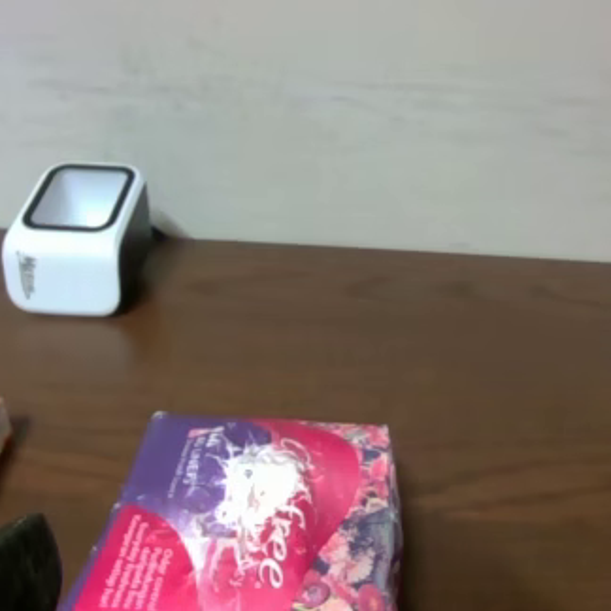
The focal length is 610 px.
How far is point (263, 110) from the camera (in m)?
0.53
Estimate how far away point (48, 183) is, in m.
0.47
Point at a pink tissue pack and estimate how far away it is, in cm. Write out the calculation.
Location: (238, 581)
Edges: (97, 545), (400, 545)
Span in the image = 400 - 97 = 303 px
Actual span ≈ 11.4 cm
Depth = focal length · actual span / span in the image = 610 · 11.4 / 303 = 23.0 cm
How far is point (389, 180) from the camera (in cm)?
56.1
